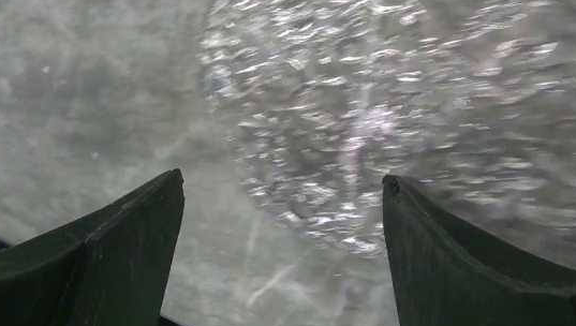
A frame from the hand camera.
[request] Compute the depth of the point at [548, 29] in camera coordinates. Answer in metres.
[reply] 0.117
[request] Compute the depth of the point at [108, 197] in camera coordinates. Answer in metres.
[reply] 0.226
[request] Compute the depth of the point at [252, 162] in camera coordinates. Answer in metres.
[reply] 0.179
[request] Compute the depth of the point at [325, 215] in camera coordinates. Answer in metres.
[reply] 0.173
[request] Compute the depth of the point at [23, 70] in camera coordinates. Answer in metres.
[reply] 0.218
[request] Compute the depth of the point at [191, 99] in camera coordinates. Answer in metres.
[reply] 0.180
